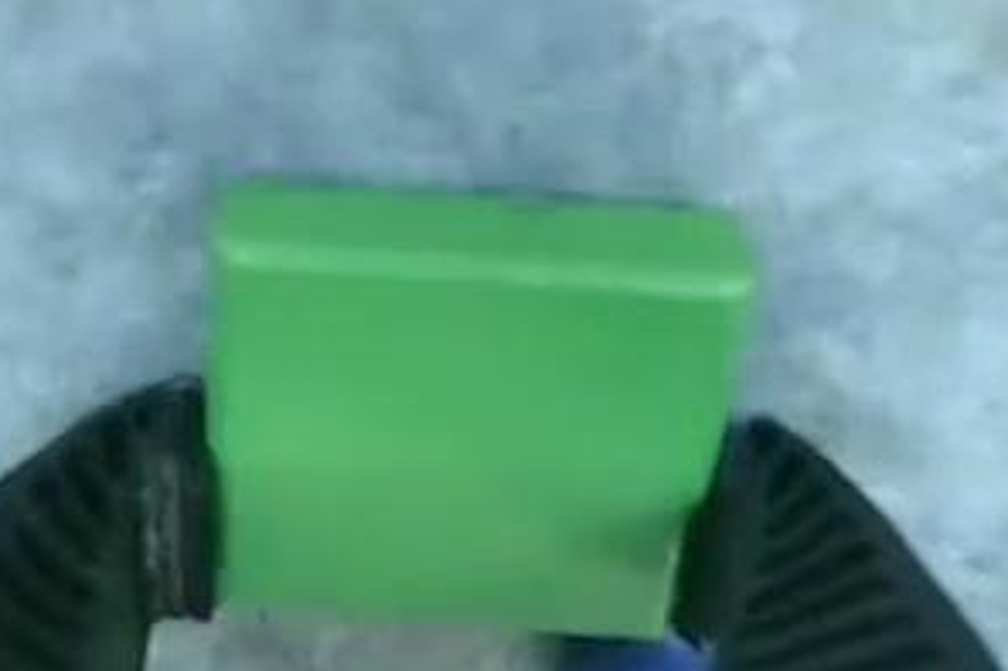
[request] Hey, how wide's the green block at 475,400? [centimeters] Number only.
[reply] 3.3
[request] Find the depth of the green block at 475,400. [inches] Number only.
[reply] 3.8
